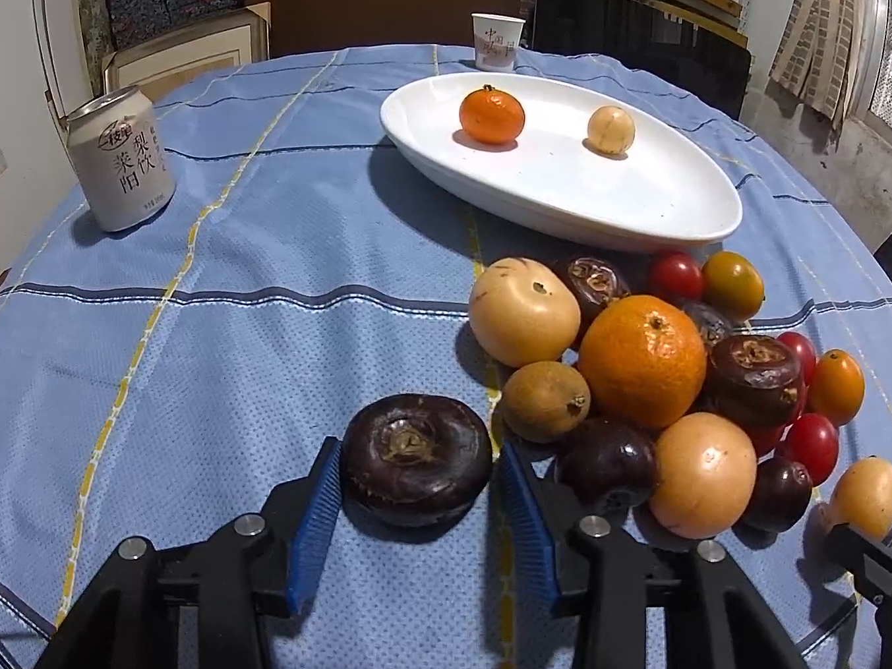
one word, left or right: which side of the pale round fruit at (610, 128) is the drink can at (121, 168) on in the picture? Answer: left
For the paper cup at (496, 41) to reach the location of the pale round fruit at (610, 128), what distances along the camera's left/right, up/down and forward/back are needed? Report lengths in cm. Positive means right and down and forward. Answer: (+4.4, +24.0, -16.6)
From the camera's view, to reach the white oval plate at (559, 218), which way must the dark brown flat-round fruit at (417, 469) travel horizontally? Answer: right
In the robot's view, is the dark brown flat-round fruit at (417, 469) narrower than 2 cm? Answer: no
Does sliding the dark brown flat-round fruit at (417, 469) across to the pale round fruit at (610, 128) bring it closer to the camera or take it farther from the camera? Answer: farther
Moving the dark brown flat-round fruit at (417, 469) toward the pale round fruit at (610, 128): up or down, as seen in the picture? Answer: up
